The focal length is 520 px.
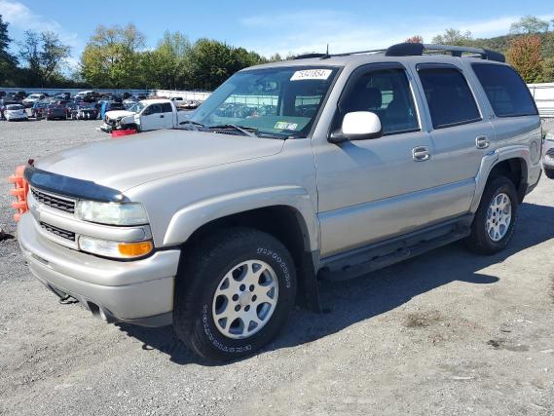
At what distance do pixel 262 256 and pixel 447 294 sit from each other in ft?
6.44

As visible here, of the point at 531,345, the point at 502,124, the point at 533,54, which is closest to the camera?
the point at 531,345

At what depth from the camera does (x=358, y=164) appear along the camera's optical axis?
12.6 feet

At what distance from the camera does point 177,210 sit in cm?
298

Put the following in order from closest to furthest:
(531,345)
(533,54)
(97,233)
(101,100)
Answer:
(97,233), (531,345), (101,100), (533,54)

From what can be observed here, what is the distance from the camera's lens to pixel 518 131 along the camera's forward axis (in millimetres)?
5467

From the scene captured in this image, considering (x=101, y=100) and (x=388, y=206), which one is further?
(x=101, y=100)

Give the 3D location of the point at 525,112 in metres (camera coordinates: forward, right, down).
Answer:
(5.73, 2.78, -1.07)

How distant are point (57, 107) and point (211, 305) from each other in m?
42.6

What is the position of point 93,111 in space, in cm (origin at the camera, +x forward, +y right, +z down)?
(4155, -1457, -768)

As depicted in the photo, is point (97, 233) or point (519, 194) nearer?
point (97, 233)

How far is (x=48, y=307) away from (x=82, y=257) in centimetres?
152

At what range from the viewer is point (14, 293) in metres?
4.60

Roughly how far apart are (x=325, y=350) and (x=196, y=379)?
90 cm

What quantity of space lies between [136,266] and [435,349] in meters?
2.07

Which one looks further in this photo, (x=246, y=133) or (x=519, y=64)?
(x=519, y=64)

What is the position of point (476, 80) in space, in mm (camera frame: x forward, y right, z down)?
(5157, 2006, -1282)

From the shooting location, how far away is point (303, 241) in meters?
3.64

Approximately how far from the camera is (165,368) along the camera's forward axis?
339 centimetres

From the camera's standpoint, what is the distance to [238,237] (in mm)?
3300

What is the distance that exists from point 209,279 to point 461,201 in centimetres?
277

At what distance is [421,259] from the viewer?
5432mm

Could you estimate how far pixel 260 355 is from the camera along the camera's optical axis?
11.6 ft
